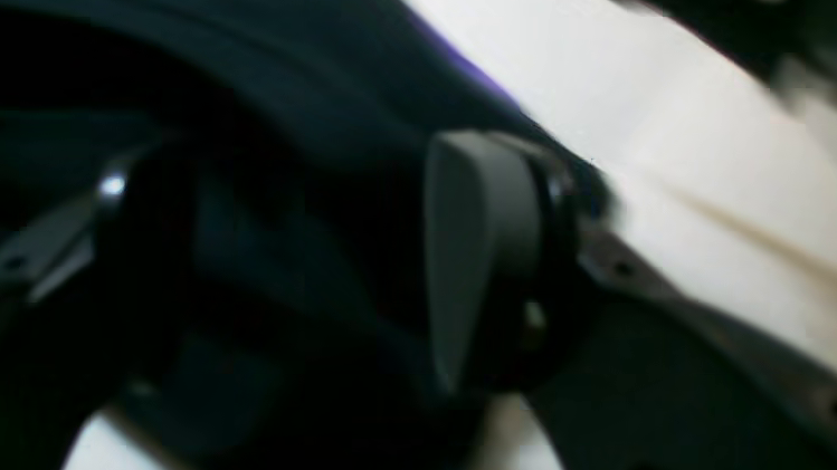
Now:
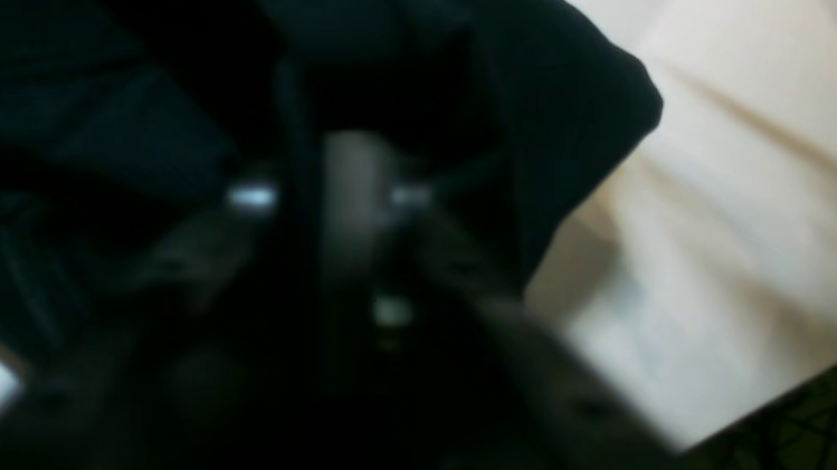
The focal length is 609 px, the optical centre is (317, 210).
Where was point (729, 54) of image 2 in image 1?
[712, 167]
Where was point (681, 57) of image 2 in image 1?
[666, 170]
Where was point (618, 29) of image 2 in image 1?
[606, 147]
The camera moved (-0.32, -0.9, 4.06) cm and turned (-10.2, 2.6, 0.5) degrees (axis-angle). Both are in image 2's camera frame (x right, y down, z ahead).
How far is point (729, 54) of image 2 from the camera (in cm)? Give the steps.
Match in image 1: (712, 167)
Lens distortion: small
With the camera's turn undone = (712, 167) rotated by (10.2, -2.6, -0.5) degrees = (684, 55)
Shift in x = 684 - 729 = -45 px
Pixels from centre = 684 - 317 = 367 px
Depth = (focal length * move right - pixels from centre * move ahead) / shift = (609 * (-0.32) - 367 * 4.06) / (-45) = (-194.88 - 1490.02) / (-45) = -1684.9 / (-45) = 37.4 cm
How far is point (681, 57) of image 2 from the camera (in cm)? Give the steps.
Match in image 1: (666, 170)
Lens distortion: small
With the camera's turn undone = (666, 170) rotated by (10.2, -2.6, -0.5) degrees = (638, 58)
Shift in x = 638 - 681 = -43 px
Pixels from centre = 638 - 317 = 321 px
Depth = (focal length * move right - pixels from centre * move ahead) / shift = (609 * (-0.32) - 321 * 4.06) / (-43) = (-194.88 - 1303.26) / (-43) = -1498.14 / (-43) = 34.8 cm
